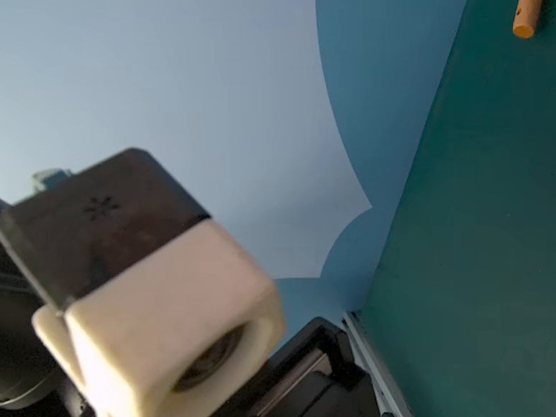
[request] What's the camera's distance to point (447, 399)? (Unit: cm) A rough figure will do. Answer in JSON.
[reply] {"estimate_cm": 45}
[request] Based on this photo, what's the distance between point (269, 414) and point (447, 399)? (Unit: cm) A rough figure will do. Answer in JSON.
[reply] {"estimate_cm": 37}
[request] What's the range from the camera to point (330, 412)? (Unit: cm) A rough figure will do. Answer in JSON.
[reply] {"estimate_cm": 14}
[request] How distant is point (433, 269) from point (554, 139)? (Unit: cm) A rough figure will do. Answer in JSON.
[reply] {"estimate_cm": 20}
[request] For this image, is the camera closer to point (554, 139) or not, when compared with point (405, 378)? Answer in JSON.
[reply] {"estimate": true}
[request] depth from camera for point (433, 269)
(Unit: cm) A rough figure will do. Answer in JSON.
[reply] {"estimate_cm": 54}
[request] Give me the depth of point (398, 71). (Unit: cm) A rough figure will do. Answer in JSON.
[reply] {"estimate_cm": 63}
